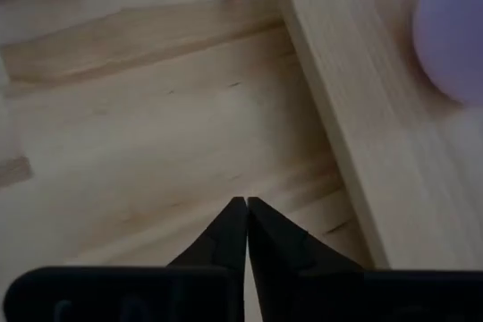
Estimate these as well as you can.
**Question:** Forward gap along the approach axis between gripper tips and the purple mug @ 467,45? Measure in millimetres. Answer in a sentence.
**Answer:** Ignoring sideways offset, the purple mug @ 467,45 is ahead of the fingertips along the tool axis by 37mm.

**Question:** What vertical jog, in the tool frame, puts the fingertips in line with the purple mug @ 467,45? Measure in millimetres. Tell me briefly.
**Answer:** It's 61mm up.

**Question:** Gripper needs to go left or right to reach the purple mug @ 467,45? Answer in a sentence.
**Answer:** To grasp the purple mug @ 467,45, the jaws have to slide right.

